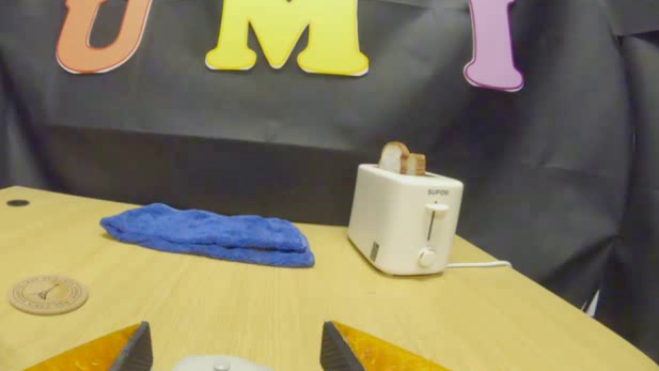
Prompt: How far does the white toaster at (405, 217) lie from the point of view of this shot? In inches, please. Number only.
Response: 19.0

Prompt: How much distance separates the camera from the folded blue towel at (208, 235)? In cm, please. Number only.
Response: 51.4

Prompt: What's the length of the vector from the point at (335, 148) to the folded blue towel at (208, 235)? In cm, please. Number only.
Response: 32.7

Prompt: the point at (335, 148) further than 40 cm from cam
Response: yes

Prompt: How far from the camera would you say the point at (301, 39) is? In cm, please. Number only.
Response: 66.9

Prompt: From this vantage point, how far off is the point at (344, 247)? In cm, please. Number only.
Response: 61.4

